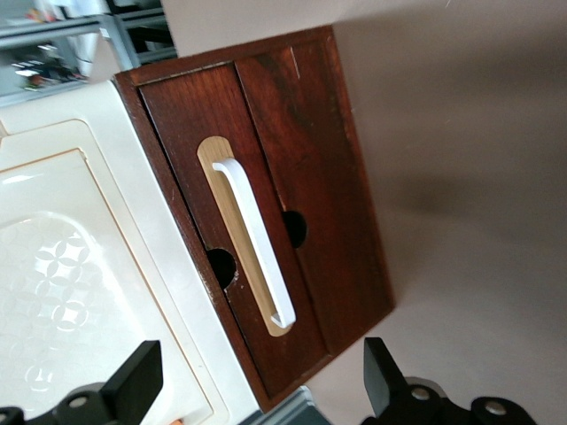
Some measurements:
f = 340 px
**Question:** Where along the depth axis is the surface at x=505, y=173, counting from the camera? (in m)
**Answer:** 0.255

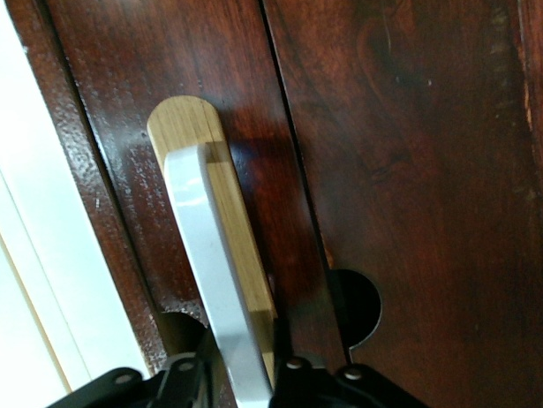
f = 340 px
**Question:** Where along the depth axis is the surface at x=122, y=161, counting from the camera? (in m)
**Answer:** 0.145

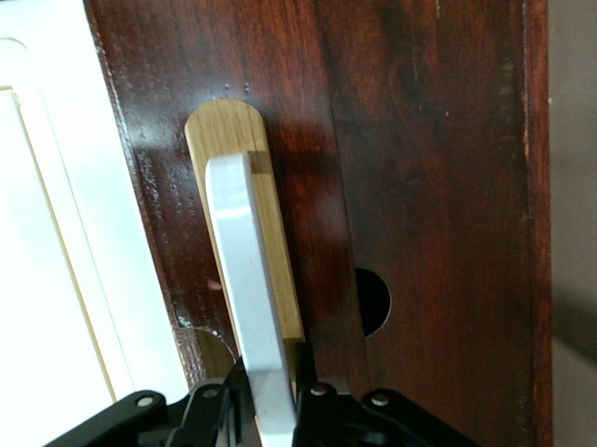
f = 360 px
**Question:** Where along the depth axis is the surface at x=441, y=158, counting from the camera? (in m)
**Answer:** 0.178

